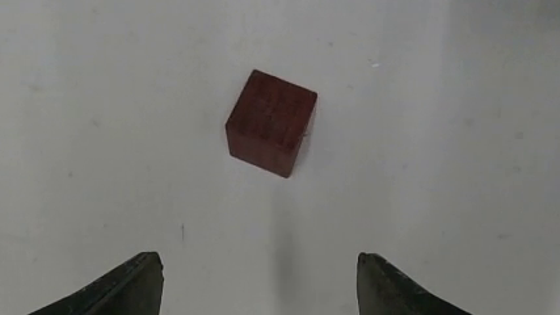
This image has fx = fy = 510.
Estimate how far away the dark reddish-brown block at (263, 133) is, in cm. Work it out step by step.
Real size ≈ 3.7 cm
Edges: (252, 163), (284, 81)
Size in pixels = √((284 − 252)² + (163 − 81)²) = 88 px
Distance from the camera = focal length × real size ÷ size in pixels = 510 × 3.7 ÷ 88 = 21.4 cm
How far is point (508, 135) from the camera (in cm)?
19.7
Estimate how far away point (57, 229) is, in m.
0.277
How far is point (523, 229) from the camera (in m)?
0.211
